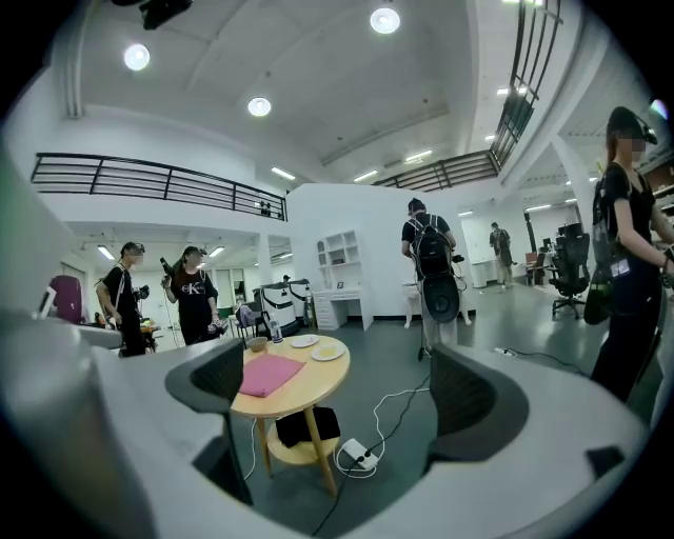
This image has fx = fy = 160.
**Question:** Give me the depth of pixel (407, 136). (in metres)
**Answer:** 4.12 metres

**Question:** Which one is closer up, pixel (250, 243) or pixel (444, 199)?
**Answer:** Pixel (444, 199)

**Question:** Compute the depth of pixel (296, 173) in camera coordinates. (in metres)
**Answer:** 4.60 metres

**Question:** Not the pixel distance, the real one: how far is pixel (407, 136) from pixel (417, 188)? (in metres)
**Answer:** 2.24 metres

**Question:** What's the depth to pixel (461, 322)? (in metres)
**Answer:** 1.96 metres

**Question:** If you measured from the camera, would pixel (338, 216) or pixel (417, 188) be closer?
**Answer:** Pixel (338, 216)

